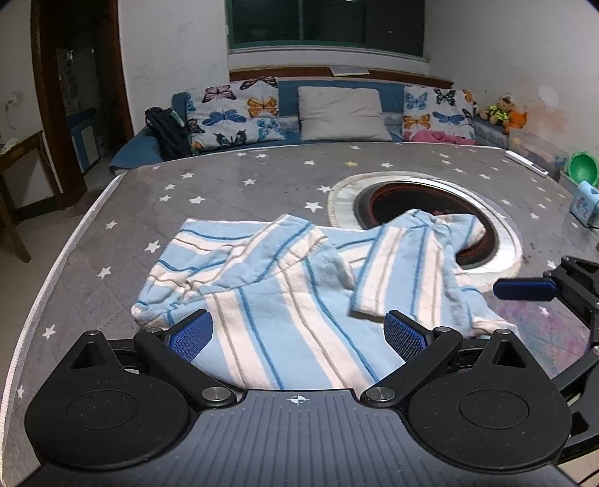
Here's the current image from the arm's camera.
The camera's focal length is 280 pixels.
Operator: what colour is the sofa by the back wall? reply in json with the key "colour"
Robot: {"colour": "blue"}
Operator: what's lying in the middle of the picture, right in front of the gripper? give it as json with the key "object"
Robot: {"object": "striped cloth garment"}
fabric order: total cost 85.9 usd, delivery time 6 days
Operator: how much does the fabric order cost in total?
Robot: the fabric order costs 85.9 usd in total.
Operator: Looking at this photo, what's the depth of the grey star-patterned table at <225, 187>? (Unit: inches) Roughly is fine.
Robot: About 18 inches
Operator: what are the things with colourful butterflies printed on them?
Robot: they're cushions.
